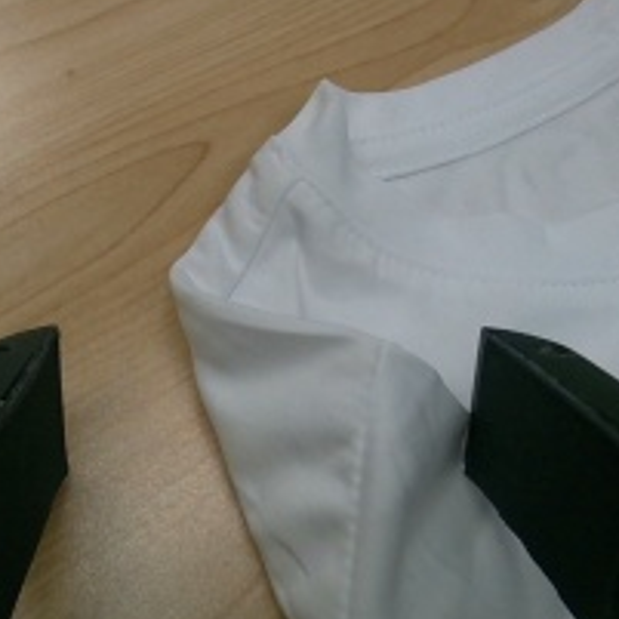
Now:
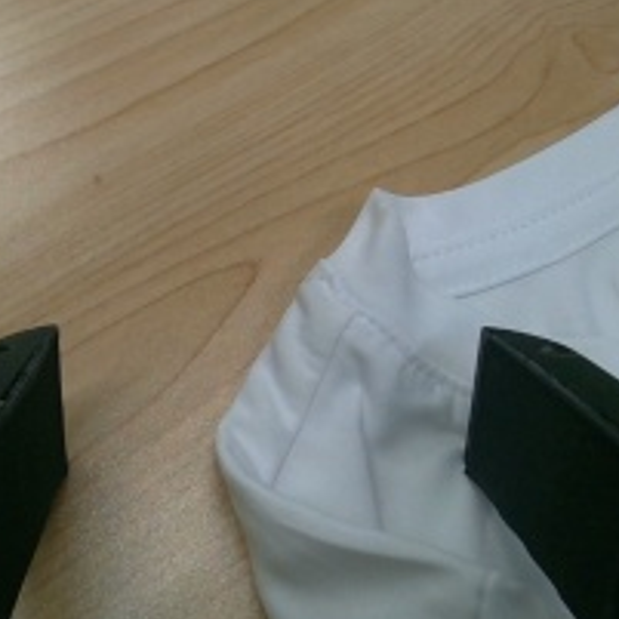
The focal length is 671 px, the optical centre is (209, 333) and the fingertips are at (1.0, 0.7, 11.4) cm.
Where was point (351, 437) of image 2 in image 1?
[289, 284]
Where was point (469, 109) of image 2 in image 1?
[406, 26]
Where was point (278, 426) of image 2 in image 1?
[226, 269]
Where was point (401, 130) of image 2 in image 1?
[343, 41]
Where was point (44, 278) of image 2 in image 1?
[18, 151]
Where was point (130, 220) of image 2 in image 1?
[99, 105]
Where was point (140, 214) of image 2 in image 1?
[106, 101]
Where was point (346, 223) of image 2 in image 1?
[292, 111]
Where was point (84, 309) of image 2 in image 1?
[54, 175]
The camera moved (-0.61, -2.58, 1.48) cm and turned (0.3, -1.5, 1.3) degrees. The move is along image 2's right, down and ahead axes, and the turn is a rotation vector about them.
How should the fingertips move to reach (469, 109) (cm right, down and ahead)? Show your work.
Same point in image 1: (406, 26)
Lens distortion: small
With the camera's turn undone = (406, 26) rotated by (-0.3, 1.5, -1.3) degrees = (418, 23)
Shift in y = 23 - 109 = -86 px
Pixels from centre = 23 - 333 = -310 px
Depth = (focal length * move down - pixels from centre * move ahead) / shift = (671 * (-2.58) - (-310) * 1.48) / (-86) = (-1731.18 - (-458.8)) / (-86) = -1272.38 / (-86) = 14.8 cm
Right of the camera = (x - centre x) * depth / focal length = (469 - 209) * 14.8 / 671 = 5.7 cm
Down from the camera = (y - centre y) * depth / focal length = (109 - 333) * 14.8 / 671 = -4.9 cm
Offset = (right, down, depth) - fingertips = (5.7, -4.9, 14.8) - (1.0, 0.7, 11.4) = (4.7, -5.6, 3.4) cm
Would closing now pinch that exact spot? no
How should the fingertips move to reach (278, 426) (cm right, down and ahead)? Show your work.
Same point in image 1: (226, 269)
Lens distortion: small
With the camera's turn undone = (226, 269) rotated by (-0.3, 1.5, -1.3) degrees = (242, 272)
Shift in y = 272 - 426 = -154 px
Pixels from centre = 272 - 333 = -61 px
Depth = (focal length * move down - pixels from centre * move ahead) / shift = (671 * (-2.58) - (-61) * 1.48) / (-154) = (-1731.18 - (-90.28)) / (-154) = -1640.9 / (-154) = 10.7 cm
Right of the camera = (x - centre x) * depth / focal length = (278 - 209) * 10.7 / 671 = 1.1 cm
Down from the camera = (y - centre y) * depth / focal length = (426 - 333) * 10.7 / 671 = 1.5 cm
Offset = (right, down, depth) - fingertips = (1.1, 1.5, 10.7) - (1.0, 0.7, 11.4) = (0.1, 0.8, -0.7) cm
Would closing now pinch that exact spot? yes
